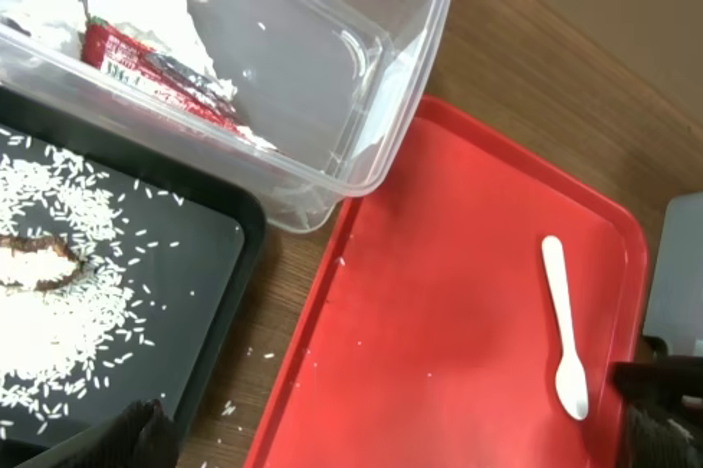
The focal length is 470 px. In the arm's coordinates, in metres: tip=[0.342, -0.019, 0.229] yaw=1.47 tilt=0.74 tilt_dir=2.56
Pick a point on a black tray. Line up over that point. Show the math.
Black tray: at (207, 266)
Where the gripper would land: (258, 370)
Gap right in the image ≈ -0.037 m
Gap up in the image ≈ 0.069 m
Image right, in the arm's axes = (cos(yaw), sin(yaw)) = (cos(1.47), sin(1.47)) = (0.101, 0.995)
Image up, in the arm's axes = (-sin(yaw), cos(yaw)) = (-0.995, 0.101)
Move = gap right × image right + gap up × image up = -0.037 × (0.101, 0.995) + 0.069 × (-0.995, 0.101) = (-0.072, -0.030) m
Target = tip + move = (0.342, -0.019) + (-0.072, -0.030) = (0.270, -0.049) m
Length of the move = √((-0.072)² + (-0.030)²) = 0.078 m
Lined up to begin with (within 0.02 m)? 0.078 ≥ 0.02, so no
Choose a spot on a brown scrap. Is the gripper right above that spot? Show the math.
Brown scrap: at (22, 244)
Where the gripper would land: (258, 370)
Gap right in the image ≈ -0.132 m
Gap up in the image ≈ 0.069 m
Image right, in the arm's axes = (cos(yaw), sin(yaw)) = (cos(1.47), sin(1.47)) = (0.101, 0.995)
Image up, in the arm's axes = (-sin(yaw), cos(yaw)) = (-0.995, 0.101)
Move = gap right × image right + gap up × image up = -0.132 × (0.101, 0.995) + 0.069 × (-0.995, 0.101) = (-0.082, -0.124) m
Target = tip + move = (0.342, -0.019) + (-0.082, -0.124) = (0.260, -0.143) m
Length of the move = √((-0.082)² + (-0.124)²) = 0.149 m
Lined up (within 0.02 m)? 0.149 ≥ 0.02, so no
